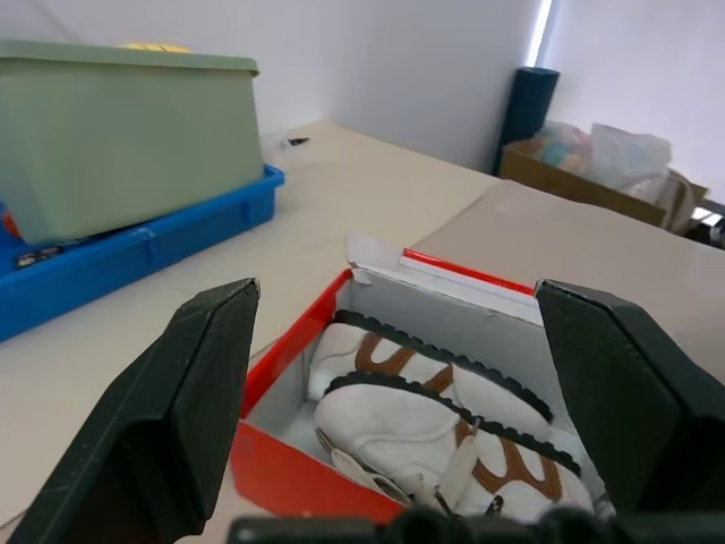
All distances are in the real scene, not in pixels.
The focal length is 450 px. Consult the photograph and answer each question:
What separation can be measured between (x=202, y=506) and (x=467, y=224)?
0.549m

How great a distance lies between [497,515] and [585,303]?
16.4 centimetres

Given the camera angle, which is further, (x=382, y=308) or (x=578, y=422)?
(x=382, y=308)

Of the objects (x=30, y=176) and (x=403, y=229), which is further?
(x=403, y=229)

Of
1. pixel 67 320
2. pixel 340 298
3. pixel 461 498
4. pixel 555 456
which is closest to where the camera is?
pixel 461 498

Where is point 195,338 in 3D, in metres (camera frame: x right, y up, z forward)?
(-0.026, -0.011, 0.071)

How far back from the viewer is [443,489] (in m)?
0.207

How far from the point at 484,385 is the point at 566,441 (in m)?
0.062

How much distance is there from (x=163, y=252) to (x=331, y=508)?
0.318 metres

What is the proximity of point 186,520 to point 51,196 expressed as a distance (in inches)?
14.86

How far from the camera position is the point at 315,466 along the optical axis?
0.208 m

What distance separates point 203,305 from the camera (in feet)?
0.263

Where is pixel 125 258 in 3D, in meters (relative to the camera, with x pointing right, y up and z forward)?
(-0.218, 0.012, 0.410)

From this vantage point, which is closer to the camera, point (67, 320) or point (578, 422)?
point (578, 422)

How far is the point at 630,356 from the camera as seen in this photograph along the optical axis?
69 millimetres

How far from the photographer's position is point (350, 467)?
0.708 feet

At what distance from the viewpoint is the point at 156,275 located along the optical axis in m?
0.443

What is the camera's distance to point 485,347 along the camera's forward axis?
30.8 cm

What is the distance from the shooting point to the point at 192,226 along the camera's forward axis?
1.489 ft

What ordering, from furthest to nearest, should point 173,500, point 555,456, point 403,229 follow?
point 403,229 → point 555,456 → point 173,500

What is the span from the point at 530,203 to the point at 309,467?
1.826ft

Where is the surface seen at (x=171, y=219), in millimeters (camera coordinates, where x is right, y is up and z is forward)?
(-182, 51, 428)

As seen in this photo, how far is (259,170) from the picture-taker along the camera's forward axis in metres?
0.525
